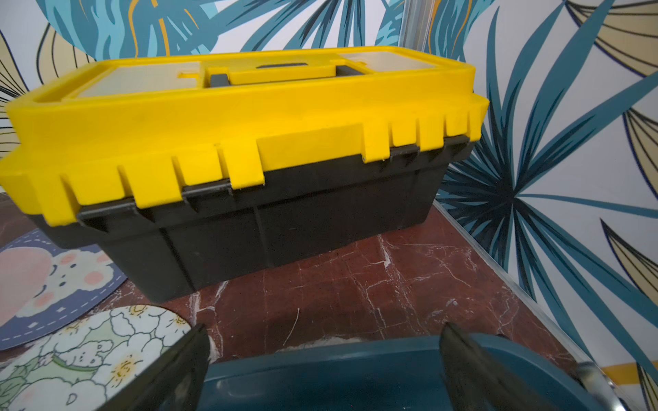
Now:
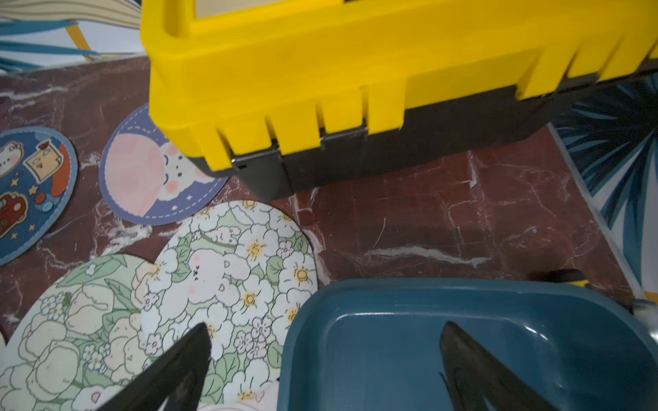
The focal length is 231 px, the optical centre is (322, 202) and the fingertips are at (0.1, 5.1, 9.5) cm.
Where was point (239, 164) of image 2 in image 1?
[84, 217]
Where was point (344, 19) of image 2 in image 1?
[197, 95]
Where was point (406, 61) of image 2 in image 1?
[256, 130]
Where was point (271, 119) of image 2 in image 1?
[125, 169]
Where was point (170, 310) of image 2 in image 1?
out of view
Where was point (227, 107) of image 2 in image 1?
[77, 157]
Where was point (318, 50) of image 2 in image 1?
[174, 117]
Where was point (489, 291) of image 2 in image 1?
[391, 355]
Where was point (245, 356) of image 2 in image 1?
out of view
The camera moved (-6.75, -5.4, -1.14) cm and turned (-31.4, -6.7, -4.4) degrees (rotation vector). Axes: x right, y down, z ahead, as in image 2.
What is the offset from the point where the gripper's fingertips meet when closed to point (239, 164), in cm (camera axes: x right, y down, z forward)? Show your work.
Match in image 1: (84, 217)
Lens distortion: small
Corrected for the turn = (84, 217) rotated by (31.4, 6.7, 4.4) degrees = (111, 68)
Shift in x = 111 - 239 = -128 px
Pixels from centre = 111 - 322 = -211 px
Depth = (focal length × move right - pixels from centre × move ahead) / shift = (231 × (-6.75) - (-211) × (-1.14)) / (-128) = (-1559.25 - 240.54) / (-128) = -1799.79 / (-128) = 14.1 cm
Right of the camera = (x - centre x) × depth / focal length = (239 - 322) × 14.1 / 231 = -5.1 cm
Down from the camera = (y - centre y) × depth / focal length = (164 - 202) × 14.1 / 231 = -2.3 cm
From the fingertips = (right, down, depth) - fingertips = (-5.1, -2.3, 14.1) - (0.1, 5.1, 9.5) = (-5.2, -7.4, 4.6) cm
Would the fingertips close on that exact spot? no
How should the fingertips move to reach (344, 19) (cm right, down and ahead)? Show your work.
Match in image 1: (197, 95)
Lens distortion: small
Corrected for the turn = (197, 95) rotated by (31.4, 6.7, 4.4) degrees = (186, -139)
Shift in x = 186 - 344 = -158 px
Pixels from centre = 186 - 322 = -136 px
Depth = (focal length × move right - pixels from centre × move ahead) / shift = (231 × (-6.75) - (-136) × (-1.14)) / (-158) = (-1559.25 - 155.04) / (-158) = -1714.29 / (-158) = 10.8 cm
Right of the camera ≈ 1.0 cm
Down from the camera ≈ -7.9 cm
From the fingertips = (right, down, depth) - fingertips = (1.0, -7.9, 10.8) - (0.1, 5.1, 9.5) = (0.9, -13.0, 1.3) cm
Would the fingertips close on that exact spot? no
